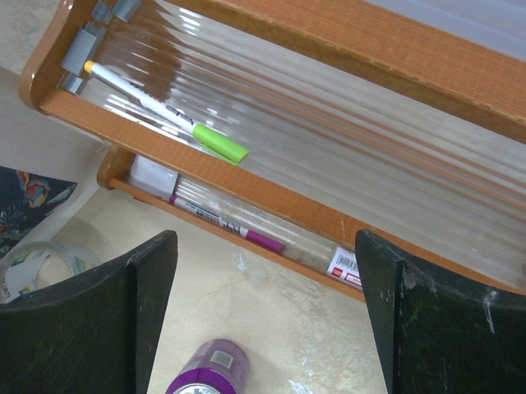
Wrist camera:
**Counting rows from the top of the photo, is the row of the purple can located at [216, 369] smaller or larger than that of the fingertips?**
larger

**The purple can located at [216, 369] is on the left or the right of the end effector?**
left

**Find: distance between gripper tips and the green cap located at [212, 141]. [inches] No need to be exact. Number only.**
4

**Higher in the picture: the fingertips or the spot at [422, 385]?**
the fingertips

